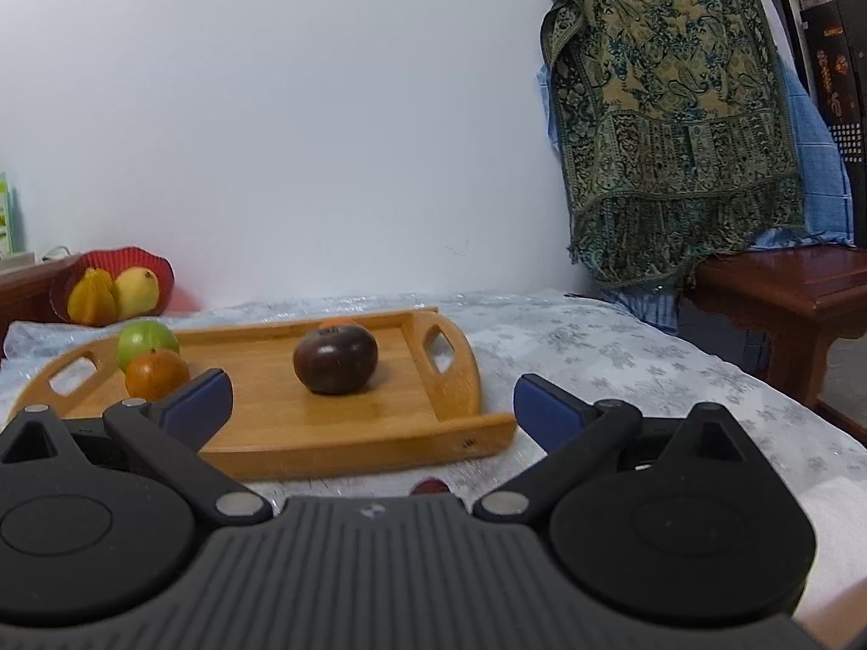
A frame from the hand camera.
Of the orange at pixel x=155, y=374 and the wooden tray at pixel x=319, y=440, the camera is farther from the orange.
The real width of the dark purple fruit at pixel x=336, y=359 is roughly 7 centimeters.
From the viewpoint of this photo, the table at pixel x=655, y=364 is 35 centimeters away.
A string stretched from the green fruit at pixel x=146, y=340 to the orange at pixel x=155, y=374 would measure 6 centimeters.
